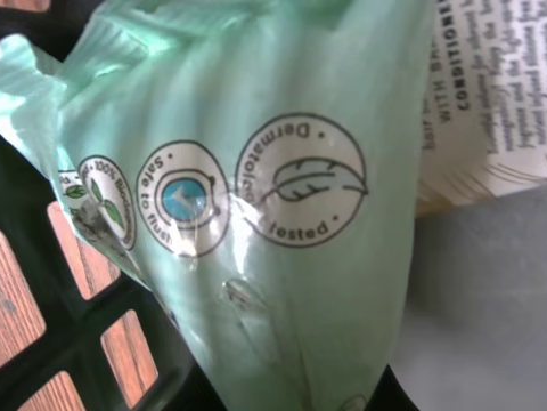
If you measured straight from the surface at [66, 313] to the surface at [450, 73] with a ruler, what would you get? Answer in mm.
93 mm.

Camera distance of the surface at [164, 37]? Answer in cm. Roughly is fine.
6 cm.

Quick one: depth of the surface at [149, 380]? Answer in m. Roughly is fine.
0.11 m.

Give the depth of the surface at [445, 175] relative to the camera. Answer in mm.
66 mm.

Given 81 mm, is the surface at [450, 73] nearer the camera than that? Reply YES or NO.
YES.

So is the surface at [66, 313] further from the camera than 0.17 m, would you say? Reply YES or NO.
NO.

